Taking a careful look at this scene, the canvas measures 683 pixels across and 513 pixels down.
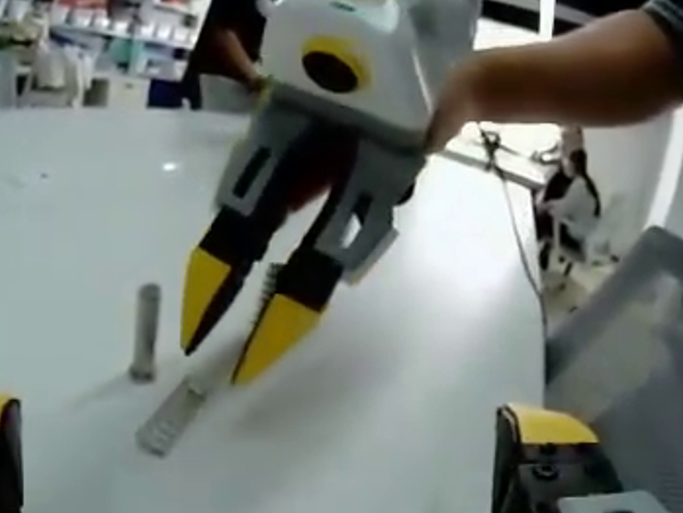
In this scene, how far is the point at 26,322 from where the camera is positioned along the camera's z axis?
20.2cm

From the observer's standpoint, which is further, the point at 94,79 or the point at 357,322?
the point at 94,79

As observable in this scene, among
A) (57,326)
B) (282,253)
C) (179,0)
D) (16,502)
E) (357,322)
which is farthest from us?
(179,0)

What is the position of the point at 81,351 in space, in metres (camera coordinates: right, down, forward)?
(-0.149, 0.060, 0.203)

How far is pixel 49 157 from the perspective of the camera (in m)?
0.495

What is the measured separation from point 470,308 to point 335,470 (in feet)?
0.897

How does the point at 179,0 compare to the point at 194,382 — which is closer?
the point at 194,382

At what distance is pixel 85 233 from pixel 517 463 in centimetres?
37.7

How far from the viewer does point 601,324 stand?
350 mm

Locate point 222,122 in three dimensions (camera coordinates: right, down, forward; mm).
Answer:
(-363, -414, 1191)

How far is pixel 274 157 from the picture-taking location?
0.186 meters

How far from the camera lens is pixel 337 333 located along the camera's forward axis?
313mm

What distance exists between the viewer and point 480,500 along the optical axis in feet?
0.628

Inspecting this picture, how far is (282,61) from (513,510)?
0.165m

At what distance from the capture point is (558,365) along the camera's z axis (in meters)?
0.381

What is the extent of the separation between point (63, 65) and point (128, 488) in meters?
2.892

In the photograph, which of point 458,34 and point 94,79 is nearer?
point 458,34

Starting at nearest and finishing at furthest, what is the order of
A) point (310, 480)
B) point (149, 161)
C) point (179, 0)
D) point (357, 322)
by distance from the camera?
point (310, 480), point (357, 322), point (149, 161), point (179, 0)

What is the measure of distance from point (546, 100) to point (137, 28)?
14.950 feet

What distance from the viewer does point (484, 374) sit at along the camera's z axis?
12.22 inches

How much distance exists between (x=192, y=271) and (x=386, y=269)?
30.6cm

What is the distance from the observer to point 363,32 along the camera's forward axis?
125 mm

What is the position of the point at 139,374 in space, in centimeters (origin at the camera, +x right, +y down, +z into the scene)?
(-10.7, 6.8, 20.1)
